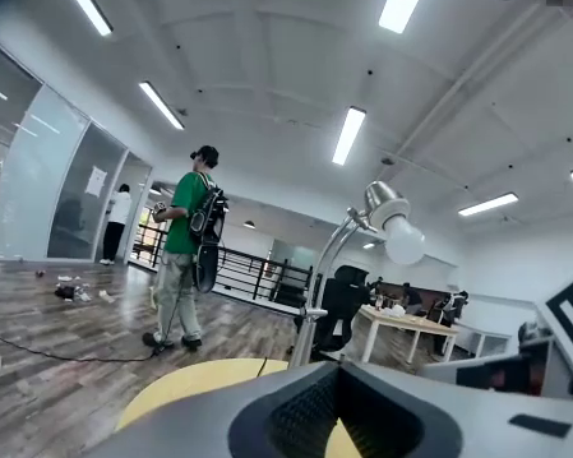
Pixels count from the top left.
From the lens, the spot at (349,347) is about 242.0 cm away.
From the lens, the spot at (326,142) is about 375.1 cm away.
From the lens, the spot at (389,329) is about 380.3 cm away.
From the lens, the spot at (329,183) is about 416.7 cm away.
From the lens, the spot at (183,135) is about 471.4 cm away.
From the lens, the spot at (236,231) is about 619.8 cm away.
